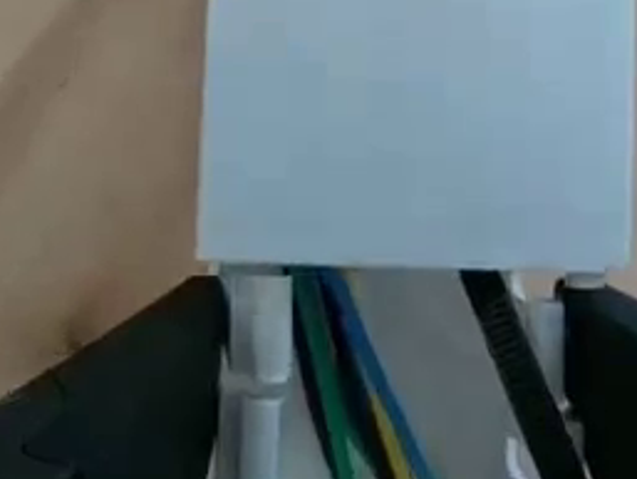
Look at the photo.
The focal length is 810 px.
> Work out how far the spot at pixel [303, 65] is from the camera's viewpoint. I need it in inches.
3.5 inches.
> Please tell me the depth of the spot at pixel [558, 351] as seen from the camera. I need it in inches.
About 3.8 inches from the camera.
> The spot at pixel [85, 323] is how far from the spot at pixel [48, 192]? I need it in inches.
~0.9 inches
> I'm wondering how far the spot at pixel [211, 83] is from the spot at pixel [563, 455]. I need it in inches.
Around 2.3 inches.
